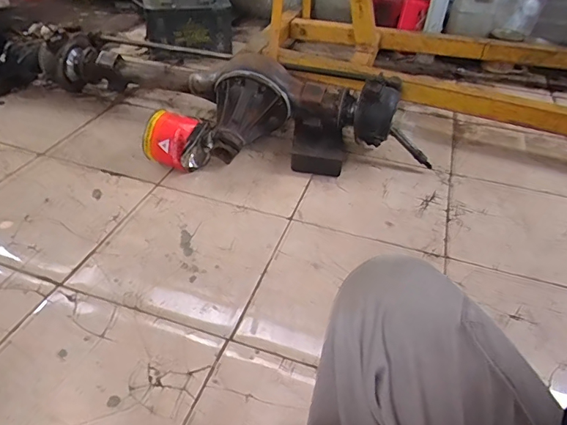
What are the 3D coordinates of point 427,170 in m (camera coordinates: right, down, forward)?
(0.454, -0.133, 1.396)

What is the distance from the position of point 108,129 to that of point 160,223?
1.797ft

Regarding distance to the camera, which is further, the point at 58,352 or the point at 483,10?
the point at 483,10

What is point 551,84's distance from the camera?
1.80 meters

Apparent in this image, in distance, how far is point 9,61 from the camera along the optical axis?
1.62 meters

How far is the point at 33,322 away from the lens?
2.973ft

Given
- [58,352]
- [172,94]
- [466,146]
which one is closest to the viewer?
[58,352]

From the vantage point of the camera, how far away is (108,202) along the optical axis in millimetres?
1220

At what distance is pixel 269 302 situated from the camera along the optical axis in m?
0.99

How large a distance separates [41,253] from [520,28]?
77.14 inches

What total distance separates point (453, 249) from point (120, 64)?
1207 mm

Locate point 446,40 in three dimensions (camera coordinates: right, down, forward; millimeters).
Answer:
(684, -721, 1857)

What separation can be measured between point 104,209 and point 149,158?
0.708 ft

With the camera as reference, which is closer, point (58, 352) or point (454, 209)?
point (58, 352)

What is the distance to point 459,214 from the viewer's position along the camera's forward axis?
4.041 feet

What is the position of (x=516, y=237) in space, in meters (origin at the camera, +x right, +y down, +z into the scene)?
(0.607, 0.066, 1.152)

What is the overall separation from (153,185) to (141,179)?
5.0 centimetres

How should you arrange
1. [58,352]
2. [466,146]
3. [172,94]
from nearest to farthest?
[58,352]
[466,146]
[172,94]

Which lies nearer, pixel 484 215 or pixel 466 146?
pixel 484 215

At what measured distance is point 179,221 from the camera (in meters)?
1.17

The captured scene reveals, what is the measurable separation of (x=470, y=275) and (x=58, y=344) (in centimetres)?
91.4

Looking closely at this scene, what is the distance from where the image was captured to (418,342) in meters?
0.38

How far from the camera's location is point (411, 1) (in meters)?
1.96
